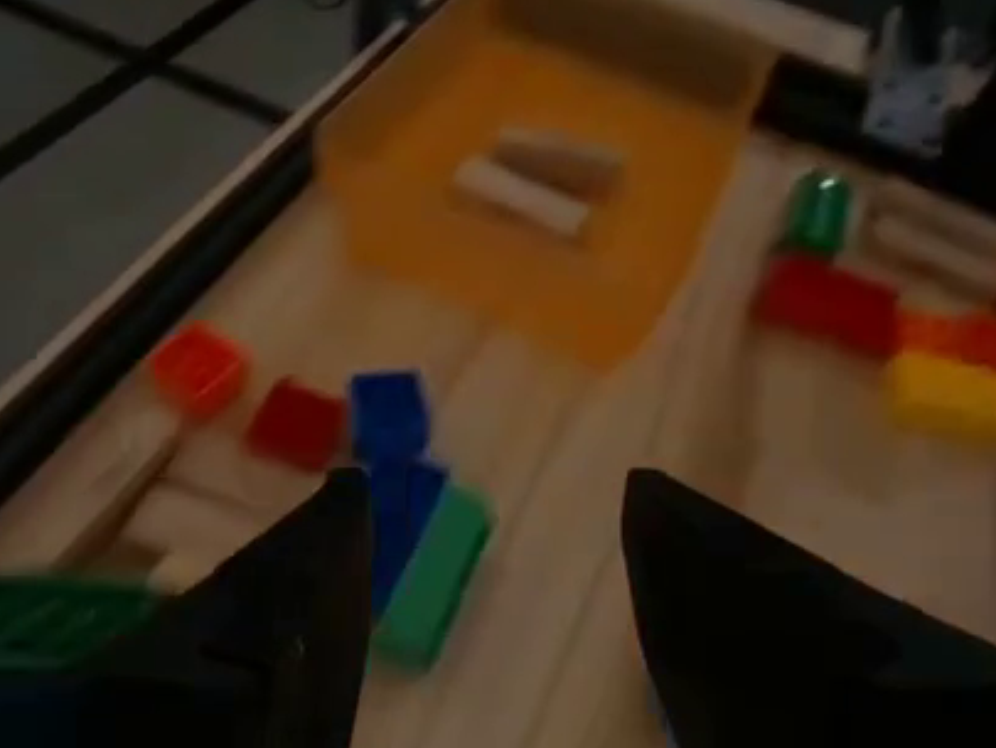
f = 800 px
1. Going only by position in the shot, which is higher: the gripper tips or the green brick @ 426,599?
the gripper tips
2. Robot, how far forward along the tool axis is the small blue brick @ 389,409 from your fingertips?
8.6 inches
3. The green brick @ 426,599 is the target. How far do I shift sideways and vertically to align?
left by 0.5 inches and down by 4.6 inches
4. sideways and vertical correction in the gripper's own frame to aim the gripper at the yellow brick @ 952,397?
right by 9.6 inches and down by 3.5 inches
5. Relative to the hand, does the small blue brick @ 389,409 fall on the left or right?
left
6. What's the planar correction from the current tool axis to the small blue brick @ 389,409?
left by 1.2 inches and down by 2.9 inches
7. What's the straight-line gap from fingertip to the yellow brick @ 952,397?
14.7 inches
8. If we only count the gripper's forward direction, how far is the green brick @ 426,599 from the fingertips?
5.6 inches
